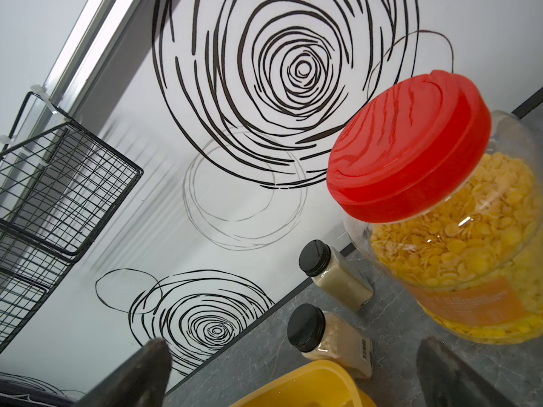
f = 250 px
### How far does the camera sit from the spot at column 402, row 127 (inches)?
About 6in.

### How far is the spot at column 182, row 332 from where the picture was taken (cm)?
Close to 57cm.

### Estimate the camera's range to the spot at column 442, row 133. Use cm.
The depth is 12cm.

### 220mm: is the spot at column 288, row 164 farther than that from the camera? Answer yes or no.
yes

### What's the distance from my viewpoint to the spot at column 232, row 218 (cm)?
Somewhere near 43cm.

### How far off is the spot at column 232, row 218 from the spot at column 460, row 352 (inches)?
Around 13in.

